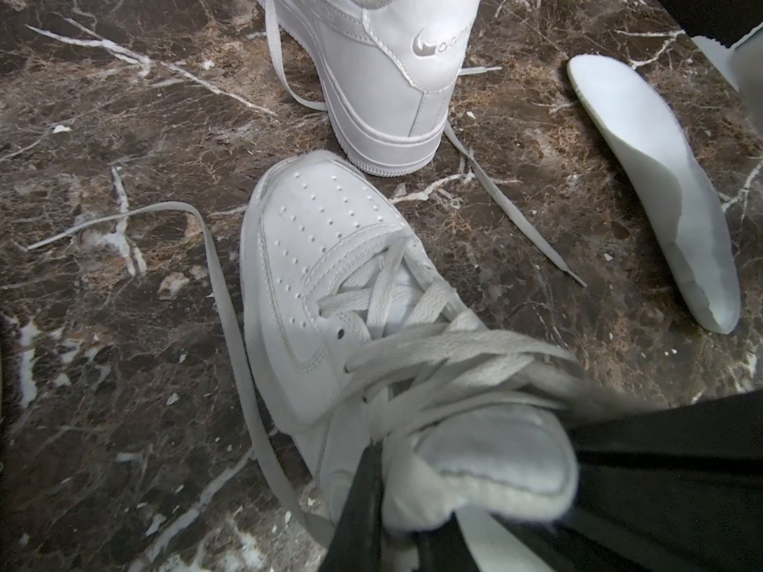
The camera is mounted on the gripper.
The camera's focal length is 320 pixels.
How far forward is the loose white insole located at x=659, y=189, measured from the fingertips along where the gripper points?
7.4 inches
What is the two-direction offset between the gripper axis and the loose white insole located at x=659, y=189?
8.2 inches right, 1.3 inches up
